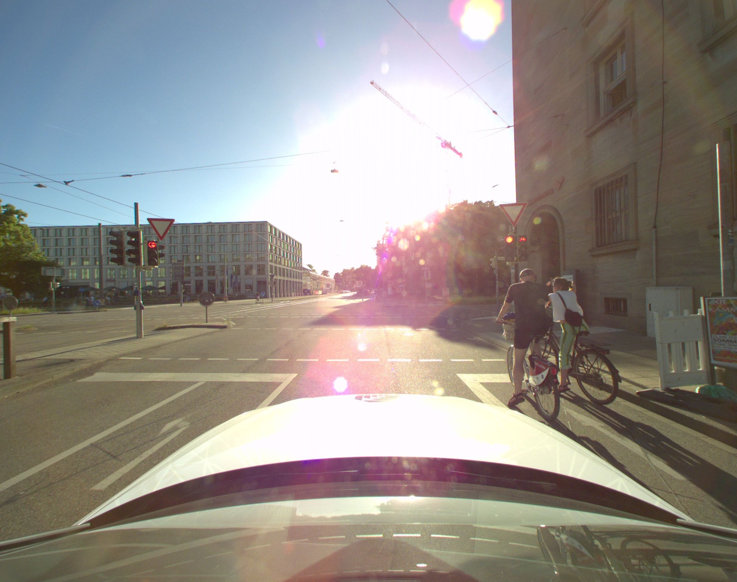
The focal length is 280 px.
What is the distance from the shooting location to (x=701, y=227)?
6.29 meters

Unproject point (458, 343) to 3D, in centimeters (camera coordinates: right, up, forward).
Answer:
(253, -158, 822)

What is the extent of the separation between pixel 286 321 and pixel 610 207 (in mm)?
13752

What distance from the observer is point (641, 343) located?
6458mm

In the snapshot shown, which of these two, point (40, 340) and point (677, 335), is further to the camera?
point (40, 340)

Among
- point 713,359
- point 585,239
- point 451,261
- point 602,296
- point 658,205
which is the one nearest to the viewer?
point 713,359

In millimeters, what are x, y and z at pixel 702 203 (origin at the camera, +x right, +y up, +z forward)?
(7456, 1914, 6259)

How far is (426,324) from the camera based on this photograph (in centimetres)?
1281

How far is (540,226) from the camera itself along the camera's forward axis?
13247 millimetres

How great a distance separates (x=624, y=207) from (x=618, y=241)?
3.25 ft

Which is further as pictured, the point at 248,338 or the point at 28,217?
the point at 28,217

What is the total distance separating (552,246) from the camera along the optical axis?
13595mm

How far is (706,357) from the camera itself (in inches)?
141

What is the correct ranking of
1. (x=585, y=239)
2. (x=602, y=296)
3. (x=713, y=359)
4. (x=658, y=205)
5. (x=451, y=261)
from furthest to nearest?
(x=451, y=261) > (x=585, y=239) > (x=602, y=296) > (x=658, y=205) > (x=713, y=359)

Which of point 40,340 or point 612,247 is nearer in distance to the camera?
point 612,247

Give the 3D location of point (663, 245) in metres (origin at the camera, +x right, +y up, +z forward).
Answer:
(7.50, 1.13, 7.13)

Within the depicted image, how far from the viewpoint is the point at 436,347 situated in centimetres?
765

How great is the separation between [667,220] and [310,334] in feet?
35.0

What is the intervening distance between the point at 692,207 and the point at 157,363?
12.7 m

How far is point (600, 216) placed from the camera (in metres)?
9.16

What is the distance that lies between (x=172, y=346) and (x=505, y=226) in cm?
4424

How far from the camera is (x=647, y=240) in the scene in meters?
7.57

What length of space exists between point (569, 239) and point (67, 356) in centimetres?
1578
